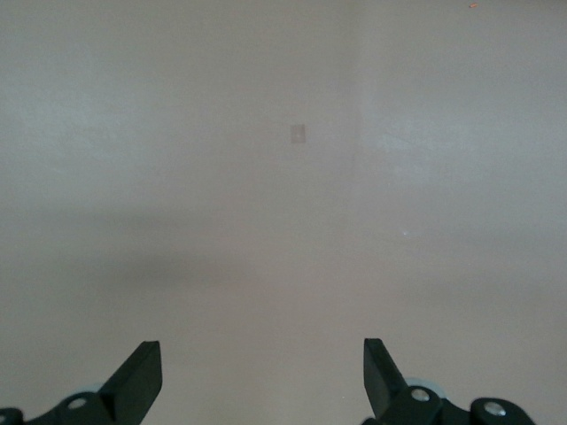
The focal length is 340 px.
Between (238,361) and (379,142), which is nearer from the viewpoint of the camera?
(379,142)

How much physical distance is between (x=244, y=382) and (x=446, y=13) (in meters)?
0.70

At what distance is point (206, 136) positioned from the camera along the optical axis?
550mm

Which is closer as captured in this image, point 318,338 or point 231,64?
point 231,64

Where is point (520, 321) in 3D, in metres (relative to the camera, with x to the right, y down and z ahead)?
(0.419, 0.189, 0.609)

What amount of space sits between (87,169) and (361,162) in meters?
0.45

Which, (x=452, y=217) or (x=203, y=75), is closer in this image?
(x=203, y=75)

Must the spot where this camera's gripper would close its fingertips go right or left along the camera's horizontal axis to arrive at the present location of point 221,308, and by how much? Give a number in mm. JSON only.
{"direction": "left", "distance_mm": 101}

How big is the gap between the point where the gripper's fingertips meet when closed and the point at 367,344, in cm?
4.9

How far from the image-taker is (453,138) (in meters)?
0.56

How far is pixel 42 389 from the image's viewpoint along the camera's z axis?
605 millimetres

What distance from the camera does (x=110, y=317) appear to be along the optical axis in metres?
0.59

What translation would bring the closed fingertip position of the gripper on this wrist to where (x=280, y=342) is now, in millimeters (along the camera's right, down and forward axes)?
(0, 160, 441)

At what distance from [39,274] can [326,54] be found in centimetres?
59.7

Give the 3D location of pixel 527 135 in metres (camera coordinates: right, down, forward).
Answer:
(0.399, -0.133, 0.562)

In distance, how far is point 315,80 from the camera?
1.776ft

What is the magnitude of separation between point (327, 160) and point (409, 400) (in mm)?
482

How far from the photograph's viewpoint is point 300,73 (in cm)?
54.0

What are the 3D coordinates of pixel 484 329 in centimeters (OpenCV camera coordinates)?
(35.4, 20.3, 61.0)

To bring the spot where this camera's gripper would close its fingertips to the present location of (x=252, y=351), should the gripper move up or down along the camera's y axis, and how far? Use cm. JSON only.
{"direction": "down", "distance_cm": 17.6}

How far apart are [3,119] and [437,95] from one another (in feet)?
2.27

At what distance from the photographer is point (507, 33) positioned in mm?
538

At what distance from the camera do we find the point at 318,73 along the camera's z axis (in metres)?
0.54

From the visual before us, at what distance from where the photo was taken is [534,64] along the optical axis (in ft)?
1.79

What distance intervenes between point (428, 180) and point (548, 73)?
0.25 metres
